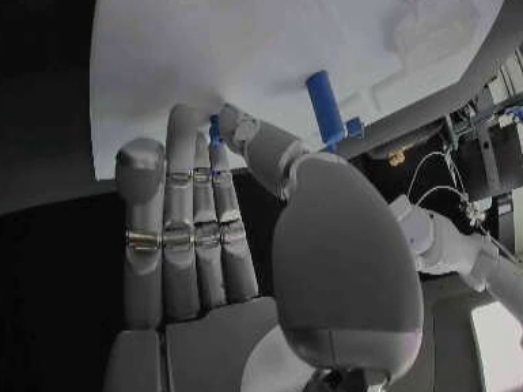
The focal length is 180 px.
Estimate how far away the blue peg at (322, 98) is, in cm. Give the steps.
Physical span ≈ 4.1 cm
Opposite edges: (315, 74), (336, 143)
Span in pixels = √((336 − 315)² + (143 − 74)²) = 72 px
Depth = focal length × physical span ÷ span in pixels = 180 × 4.1 ÷ 72 = 10.2 cm
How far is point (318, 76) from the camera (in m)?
0.109
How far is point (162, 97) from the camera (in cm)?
9.6
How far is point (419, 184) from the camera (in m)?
2.062
